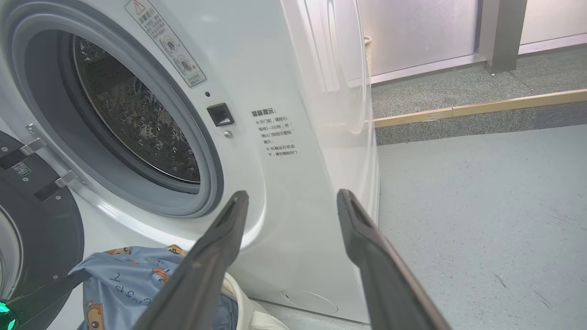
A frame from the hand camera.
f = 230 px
Q: How far does the spot at pixel (469, 247) sit from the spot at pixel (315, 174)?
A) 315.8 centimetres B) 51.7 centimetres C) 172.8 centimetres D) 94.5 centimetres
A: B) 51.7 centimetres
Q: Answer this for the image: the spot at pixel (469, 247) closer to the camera than the spot at pixel (426, 209)?
A) Yes B) No
A: A) Yes
Q: What's the distance to the spot at pixel (179, 284) from the camera position?
A) 6.2 centimetres B) 1.5 centimetres C) 0.7 centimetres D) 3.0 centimetres
A: A) 6.2 centimetres
Q: i need the depth for the spot at pixel (315, 174)
A) 43.6 centimetres B) 10.8 centimetres C) 21.7 centimetres D) 5.3 centimetres
A: C) 21.7 centimetres
Q: Which one is deeper in the image, the spot at pixel (395, 173) or the spot at pixel (207, 112)?
A) the spot at pixel (395, 173) B) the spot at pixel (207, 112)
A: A) the spot at pixel (395, 173)
Q: In three-dimensional space, how far apart are the spot at pixel (179, 284) and the spot at pixel (207, 112)?
A) 61.0 centimetres B) 34.9 centimetres C) 20.0 centimetres D) 106.5 centimetres
A: C) 20.0 centimetres
Q: what depth is the spot at pixel (199, 300) at
A) 1.3 centimetres B) 3.6 centimetres C) 2.1 centimetres D) 6.0 centimetres
A: D) 6.0 centimetres
Q: Please estimate how far the spot at pixel (395, 173) lies from the spot at pixel (199, 300).
A) 11.5 centimetres B) 22.0 centimetres C) 79.7 centimetres D) 41.8 centimetres
A: C) 79.7 centimetres
